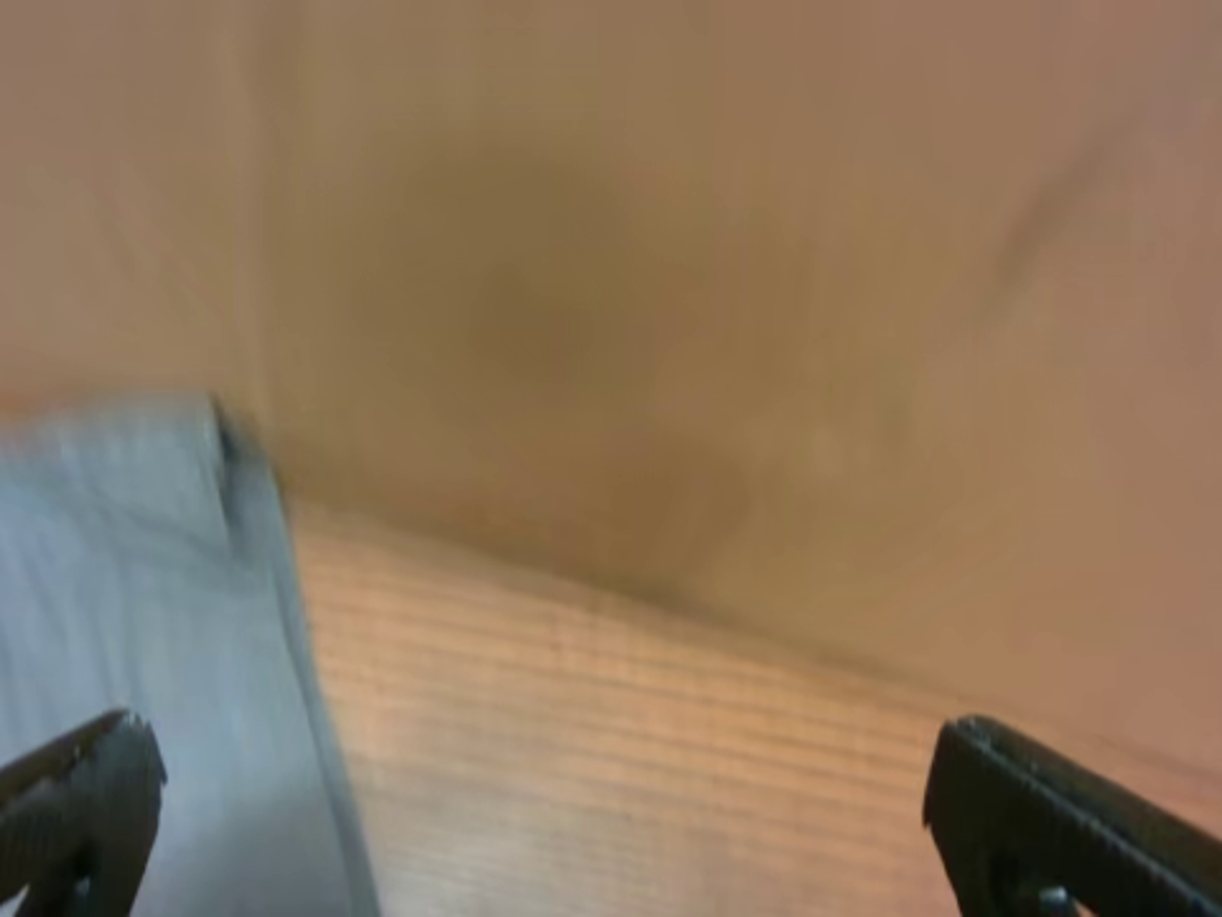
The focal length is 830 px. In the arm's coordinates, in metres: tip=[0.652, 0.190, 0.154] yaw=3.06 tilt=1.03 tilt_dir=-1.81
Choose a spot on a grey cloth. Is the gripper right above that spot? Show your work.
Grey cloth: pixel (3, 584)
Going straight down, the gripper lands at: (393, 892)
Offset right in the image ~ -0.124 m
Offset up in the image ~ 0.078 m
Image right, in the arm's axes = (cos(yaw), sin(yaw)) = (cos(3.06), sin(3.06)) = (-0.997, 0.082)
Image up, in the arm's axes = (-sin(yaw), cos(yaw)) = (-0.082, -0.997)
Move = offset right * image right + offset up * image up = -0.124 * (-0.997, 0.082) + 0.078 * (-0.082, -0.997) = (0.117, -0.088) m
New position = tip + move = (0.652, 0.190) + (0.117, -0.088) = (0.769, 0.102) m
Distance to move = sqrt(0.117**2 + (-0.088)**2) = 0.146 m
Lined up (within 0.02 m)? 0.146 >= 0.02, so no
